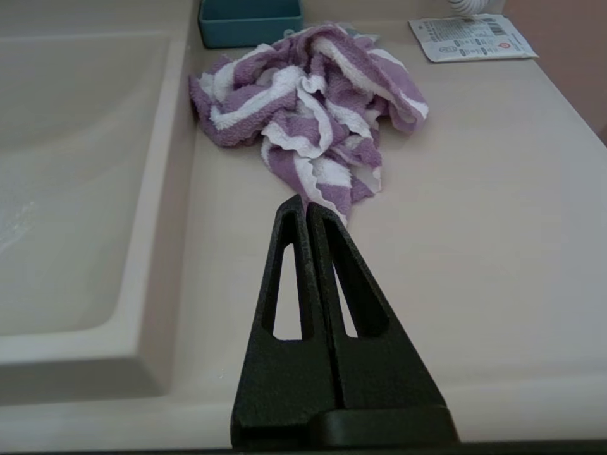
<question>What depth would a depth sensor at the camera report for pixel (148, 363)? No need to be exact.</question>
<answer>about 22cm</answer>
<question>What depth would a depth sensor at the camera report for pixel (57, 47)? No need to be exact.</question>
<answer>about 38cm</answer>
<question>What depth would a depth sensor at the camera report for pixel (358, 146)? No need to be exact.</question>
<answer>about 34cm</answer>
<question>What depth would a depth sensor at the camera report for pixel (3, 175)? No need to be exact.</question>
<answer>about 41cm</answer>
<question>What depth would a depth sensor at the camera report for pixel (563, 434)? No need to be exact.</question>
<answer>about 24cm</answer>
